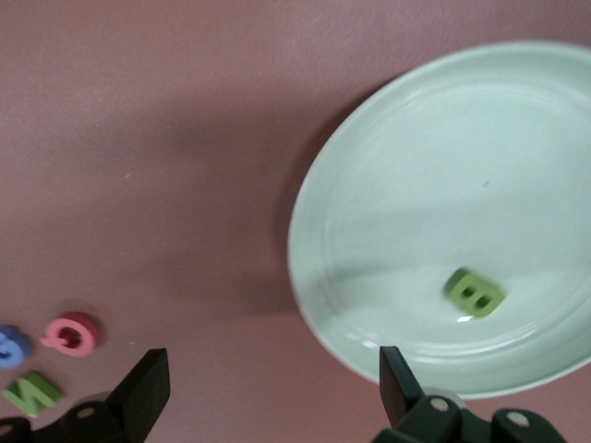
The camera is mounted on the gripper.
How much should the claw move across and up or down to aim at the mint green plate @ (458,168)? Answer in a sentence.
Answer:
I'd say 9.6 cm right and 8.5 cm up.
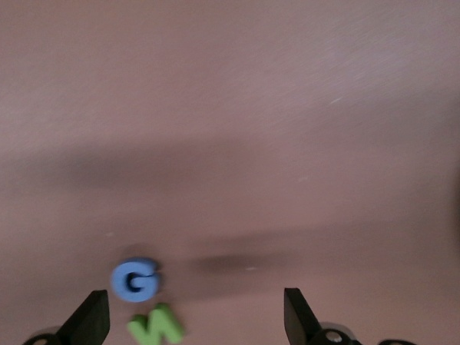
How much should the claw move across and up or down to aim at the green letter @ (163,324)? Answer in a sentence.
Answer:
I'd say 2.7 cm left and 4.7 cm down.
